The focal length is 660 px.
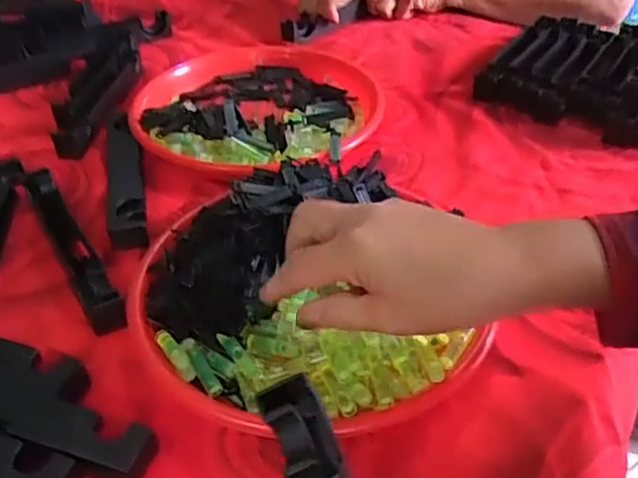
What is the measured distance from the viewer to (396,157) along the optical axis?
0.632 metres

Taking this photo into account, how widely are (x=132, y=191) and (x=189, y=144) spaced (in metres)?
0.070

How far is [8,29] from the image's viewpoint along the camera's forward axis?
31.48 inches

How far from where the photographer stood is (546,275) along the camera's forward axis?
1.102 feet

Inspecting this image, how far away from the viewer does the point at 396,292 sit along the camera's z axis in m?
0.339

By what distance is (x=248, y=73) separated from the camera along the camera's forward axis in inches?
29.93

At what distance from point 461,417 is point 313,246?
0.471 ft

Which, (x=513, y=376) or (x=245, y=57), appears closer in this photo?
(x=513, y=376)

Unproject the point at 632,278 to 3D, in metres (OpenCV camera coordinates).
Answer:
(0.159, 0.020, 0.333)

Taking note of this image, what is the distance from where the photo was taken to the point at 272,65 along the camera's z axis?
760 millimetres

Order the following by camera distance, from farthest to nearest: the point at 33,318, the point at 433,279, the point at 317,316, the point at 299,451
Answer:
the point at 33,318, the point at 317,316, the point at 433,279, the point at 299,451

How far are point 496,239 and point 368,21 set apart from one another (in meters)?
0.598

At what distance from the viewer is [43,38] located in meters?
0.826

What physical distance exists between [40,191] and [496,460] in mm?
427

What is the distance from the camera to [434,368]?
15.89 inches

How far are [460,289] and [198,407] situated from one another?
0.171 meters

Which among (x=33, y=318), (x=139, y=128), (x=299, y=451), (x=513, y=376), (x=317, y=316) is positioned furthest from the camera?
(x=139, y=128)

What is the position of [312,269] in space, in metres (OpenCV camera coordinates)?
(-0.003, 0.017, 0.360)

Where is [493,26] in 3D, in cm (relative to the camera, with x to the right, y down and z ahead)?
(23.5, -28.7, 88.4)

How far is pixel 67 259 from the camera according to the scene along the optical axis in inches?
19.72

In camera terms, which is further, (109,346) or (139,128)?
(139,128)

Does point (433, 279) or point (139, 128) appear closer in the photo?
point (433, 279)

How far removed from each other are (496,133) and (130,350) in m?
0.417
